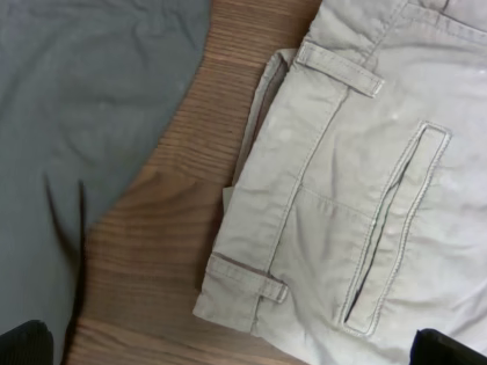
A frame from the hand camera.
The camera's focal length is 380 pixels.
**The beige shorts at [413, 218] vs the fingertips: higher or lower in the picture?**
Higher

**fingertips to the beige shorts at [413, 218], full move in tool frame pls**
Right 12.8 cm, down 5.1 cm, forward 16.6 cm

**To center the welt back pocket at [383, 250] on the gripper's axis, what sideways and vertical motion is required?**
Right 10.5 cm, down 7.0 cm

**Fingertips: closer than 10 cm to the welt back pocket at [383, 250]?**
No

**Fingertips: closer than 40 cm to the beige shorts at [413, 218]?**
Yes

